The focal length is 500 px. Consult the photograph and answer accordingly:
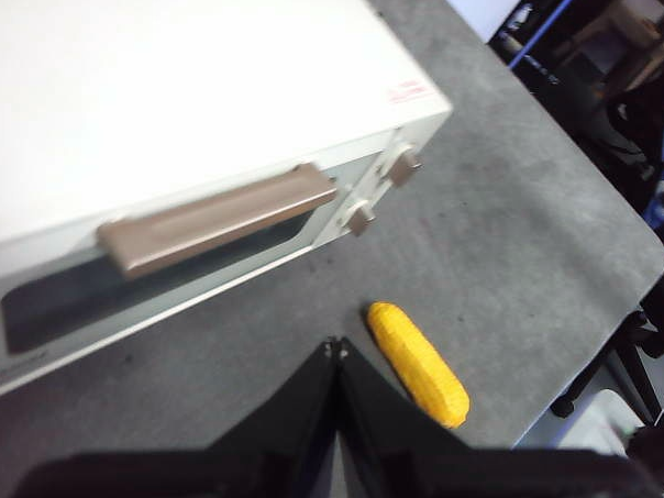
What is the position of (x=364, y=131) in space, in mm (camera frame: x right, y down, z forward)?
(21, -78, 330)

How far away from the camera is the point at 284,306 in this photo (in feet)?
1.56

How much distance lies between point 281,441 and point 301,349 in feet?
1.26

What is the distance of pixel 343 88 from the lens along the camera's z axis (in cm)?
34.3

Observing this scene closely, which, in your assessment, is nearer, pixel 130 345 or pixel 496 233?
pixel 130 345

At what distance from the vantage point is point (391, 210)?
0.61 m

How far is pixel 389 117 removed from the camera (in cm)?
34.9

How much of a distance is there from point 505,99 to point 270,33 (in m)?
0.66

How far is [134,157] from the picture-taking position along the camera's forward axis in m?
0.24

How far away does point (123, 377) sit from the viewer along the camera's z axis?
382mm

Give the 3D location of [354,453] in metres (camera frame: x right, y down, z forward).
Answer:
(0.004, 0.040, 0.099)

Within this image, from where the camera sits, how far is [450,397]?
44.5cm

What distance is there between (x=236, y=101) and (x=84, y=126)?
0.09 meters

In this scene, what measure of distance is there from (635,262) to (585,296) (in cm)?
17.4

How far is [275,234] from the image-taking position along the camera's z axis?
392 millimetres

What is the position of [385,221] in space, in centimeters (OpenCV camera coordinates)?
(6.4, -3.3, 59.8)

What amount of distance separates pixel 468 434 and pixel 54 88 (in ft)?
1.45

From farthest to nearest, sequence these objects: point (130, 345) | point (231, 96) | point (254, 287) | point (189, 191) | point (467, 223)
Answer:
1. point (467, 223)
2. point (254, 287)
3. point (130, 345)
4. point (231, 96)
5. point (189, 191)

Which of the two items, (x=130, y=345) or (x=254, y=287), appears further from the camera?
(x=254, y=287)

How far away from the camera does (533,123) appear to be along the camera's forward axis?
88.9 centimetres

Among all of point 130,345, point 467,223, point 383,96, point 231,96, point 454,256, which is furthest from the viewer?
point 467,223

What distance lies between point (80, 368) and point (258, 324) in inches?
5.72

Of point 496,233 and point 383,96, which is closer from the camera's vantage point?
point 383,96
